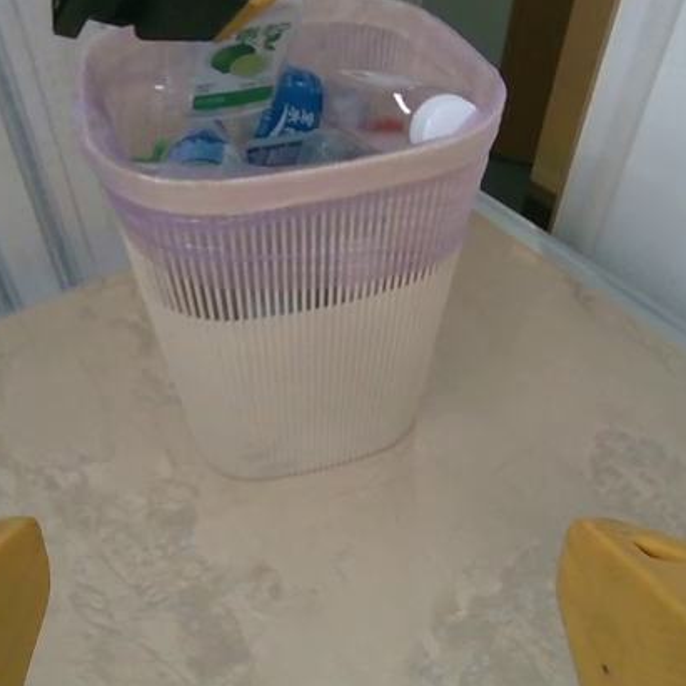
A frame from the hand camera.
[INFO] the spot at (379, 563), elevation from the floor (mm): 0
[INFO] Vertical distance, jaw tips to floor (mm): 385
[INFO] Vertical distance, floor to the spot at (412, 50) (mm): 273
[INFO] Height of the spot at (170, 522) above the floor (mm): 0
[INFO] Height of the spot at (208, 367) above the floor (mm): 147
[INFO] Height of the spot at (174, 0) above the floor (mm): 379
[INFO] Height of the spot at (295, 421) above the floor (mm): 86
